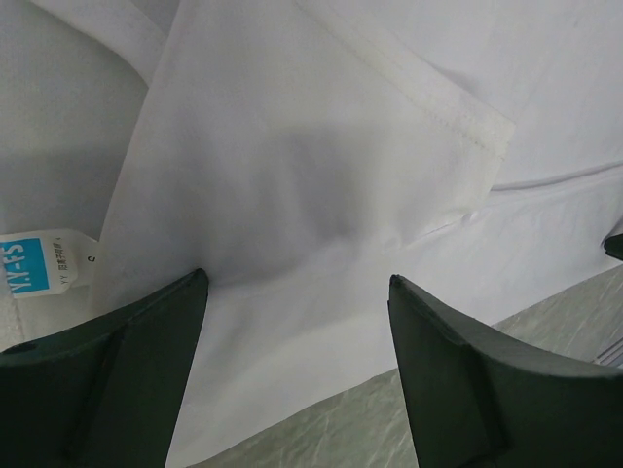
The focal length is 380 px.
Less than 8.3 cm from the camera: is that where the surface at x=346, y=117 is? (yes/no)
no
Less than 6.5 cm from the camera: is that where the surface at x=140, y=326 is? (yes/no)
no
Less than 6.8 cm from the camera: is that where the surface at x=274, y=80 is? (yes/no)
no
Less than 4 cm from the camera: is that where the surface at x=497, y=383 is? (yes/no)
no
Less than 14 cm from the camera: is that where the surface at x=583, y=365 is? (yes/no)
yes
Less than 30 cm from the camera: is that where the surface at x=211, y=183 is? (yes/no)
yes
